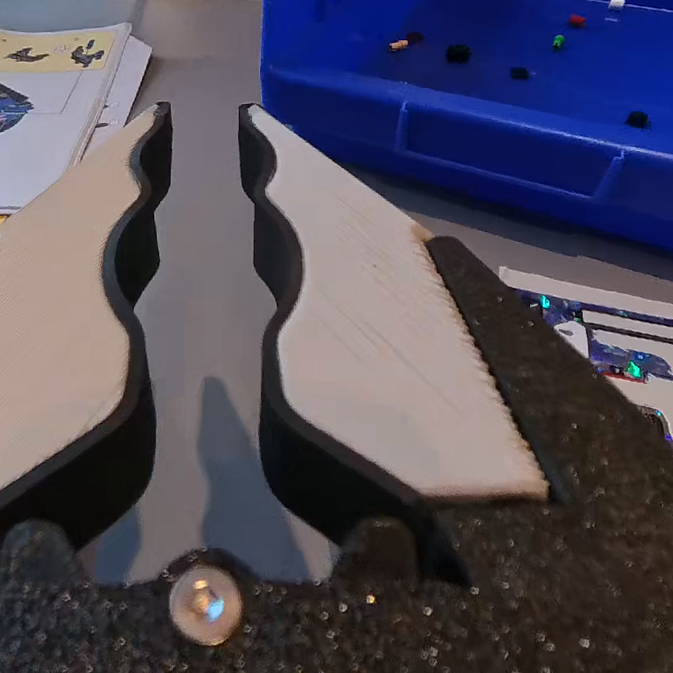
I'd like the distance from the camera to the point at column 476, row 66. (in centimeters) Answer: 38.1 cm.
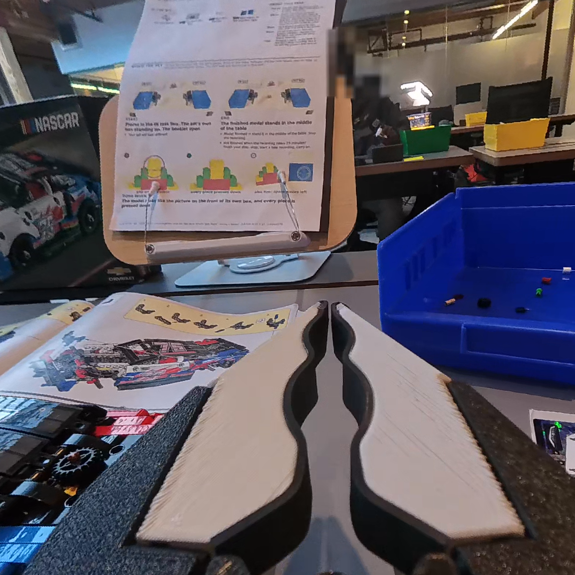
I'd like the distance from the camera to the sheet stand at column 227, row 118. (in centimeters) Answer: 58.1 cm.
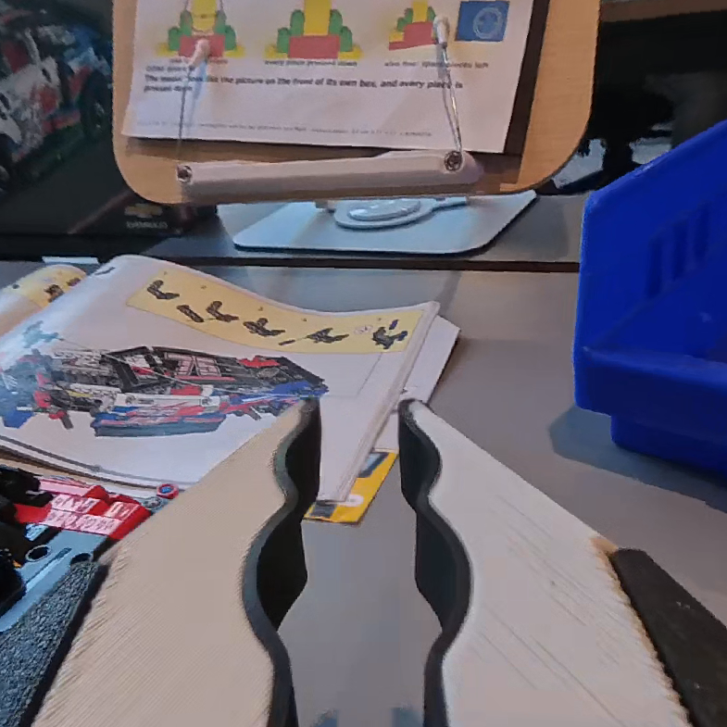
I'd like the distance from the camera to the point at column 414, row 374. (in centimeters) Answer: 39.7 cm.
